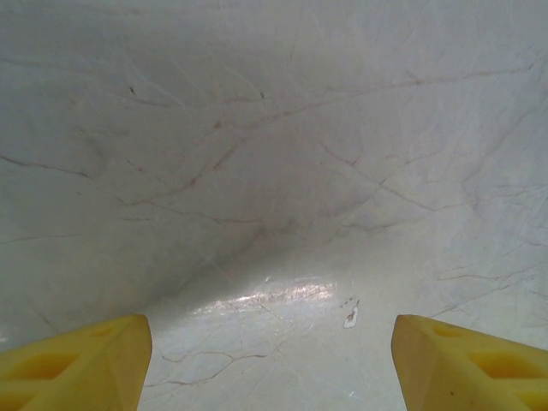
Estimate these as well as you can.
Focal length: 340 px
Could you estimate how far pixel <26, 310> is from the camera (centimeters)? 9.1
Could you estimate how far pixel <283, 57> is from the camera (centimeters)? 10.3
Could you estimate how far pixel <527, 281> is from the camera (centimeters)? 16.8
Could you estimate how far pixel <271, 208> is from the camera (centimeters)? 11.1
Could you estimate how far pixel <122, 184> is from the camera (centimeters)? 9.4
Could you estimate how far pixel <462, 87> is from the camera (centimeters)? 13.0
